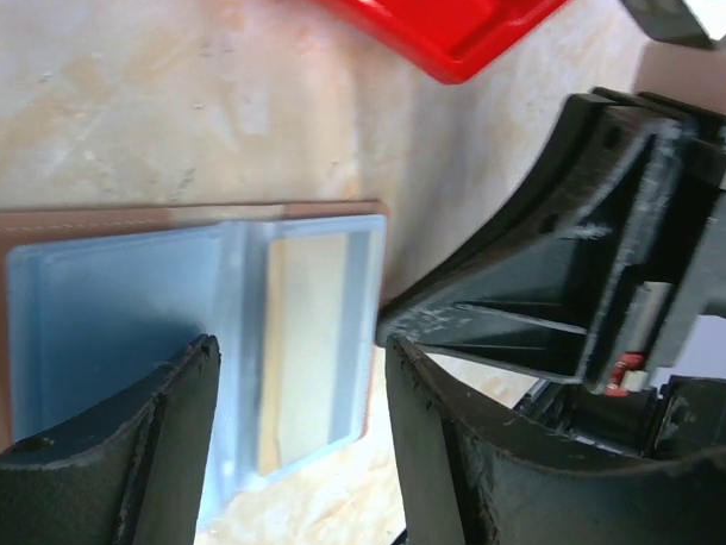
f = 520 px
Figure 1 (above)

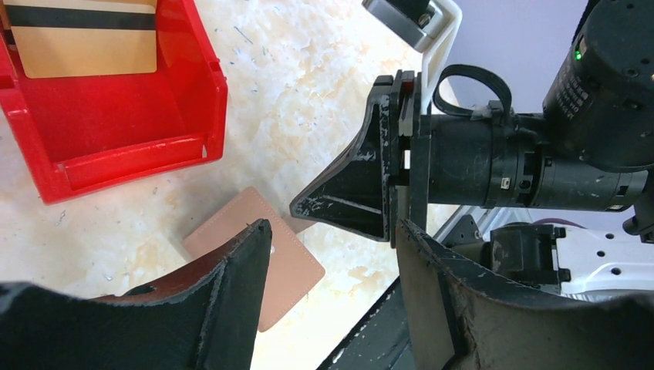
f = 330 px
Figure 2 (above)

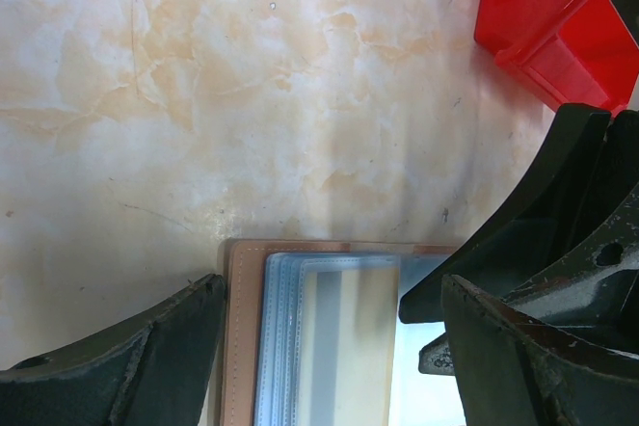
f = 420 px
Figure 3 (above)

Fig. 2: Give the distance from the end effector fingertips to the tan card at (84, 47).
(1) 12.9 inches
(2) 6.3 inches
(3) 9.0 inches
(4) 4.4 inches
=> (3) 9.0 inches
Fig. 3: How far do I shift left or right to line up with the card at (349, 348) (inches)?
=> 0.3 inches to the right
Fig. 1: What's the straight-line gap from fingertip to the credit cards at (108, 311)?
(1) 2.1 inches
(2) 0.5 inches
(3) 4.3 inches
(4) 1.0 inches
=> (1) 2.1 inches
